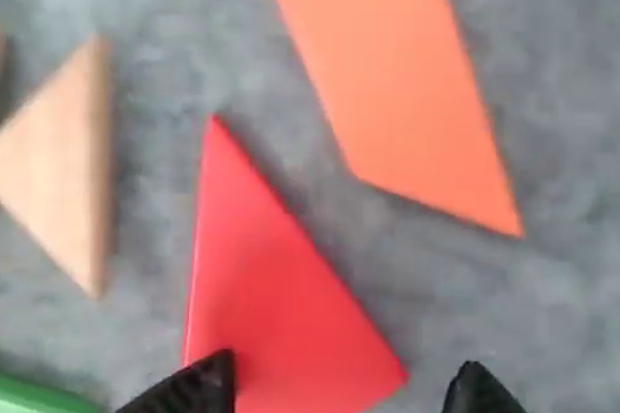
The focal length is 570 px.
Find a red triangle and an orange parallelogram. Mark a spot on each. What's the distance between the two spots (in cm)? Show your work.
Red triangle: at (273, 314), depth ~ 11.7 cm
Orange parallelogram: at (398, 91), depth ~ 10.0 cm
Difference in the image plane ~ 4.5 cm
Depth difference = 11.7 - 10.0 = 1.7 cm
Straight-line distance = sqrt(difference in the image plane**2 + depth difference**2) = sqrt(4.5**2 + 1.7**2) = 4.8 cm
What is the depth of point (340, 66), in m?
0.10
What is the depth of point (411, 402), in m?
0.13
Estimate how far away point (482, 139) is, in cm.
10.2
